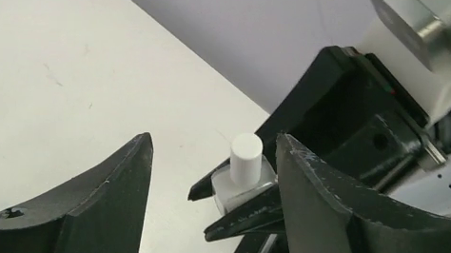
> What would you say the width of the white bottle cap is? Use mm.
16 mm
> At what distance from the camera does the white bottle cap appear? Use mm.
193 mm
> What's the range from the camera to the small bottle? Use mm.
204 mm
